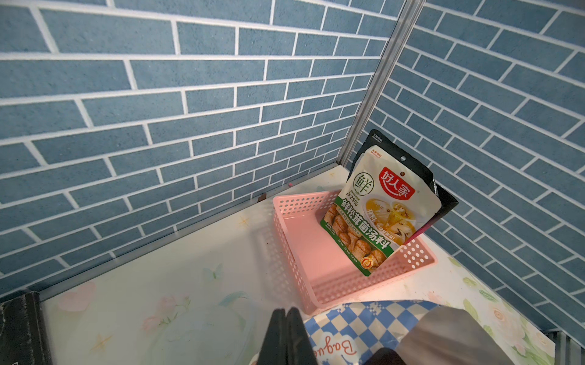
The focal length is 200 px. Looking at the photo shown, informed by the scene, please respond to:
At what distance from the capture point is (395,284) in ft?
1.692

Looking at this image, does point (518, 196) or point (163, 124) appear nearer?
point (163, 124)

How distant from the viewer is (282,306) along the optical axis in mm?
419

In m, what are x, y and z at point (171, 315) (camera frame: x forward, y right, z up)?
(0.372, -0.207, -0.204)

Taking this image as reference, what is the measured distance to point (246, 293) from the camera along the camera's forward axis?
1.385 ft

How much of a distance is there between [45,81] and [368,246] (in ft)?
1.814

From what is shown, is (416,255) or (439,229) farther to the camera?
(439,229)

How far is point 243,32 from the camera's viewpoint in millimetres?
309

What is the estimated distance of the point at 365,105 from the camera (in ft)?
2.181

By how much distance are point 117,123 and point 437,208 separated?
51.9cm

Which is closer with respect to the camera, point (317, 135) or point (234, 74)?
point (234, 74)

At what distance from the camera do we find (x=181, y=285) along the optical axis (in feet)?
1.337

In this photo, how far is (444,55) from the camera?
501 mm

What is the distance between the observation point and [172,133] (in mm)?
333

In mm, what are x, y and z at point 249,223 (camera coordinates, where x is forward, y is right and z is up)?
(535, -97, -69)

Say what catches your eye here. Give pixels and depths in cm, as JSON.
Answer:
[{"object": "white-and-green packet", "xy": [382, 214], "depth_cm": 43.3}, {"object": "black packet", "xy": [411, 164], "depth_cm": 38.3}, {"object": "pink basket", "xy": [295, 252], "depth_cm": 41.0}]

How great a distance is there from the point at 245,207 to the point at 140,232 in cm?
24.2

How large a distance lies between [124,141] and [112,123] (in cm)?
3.0
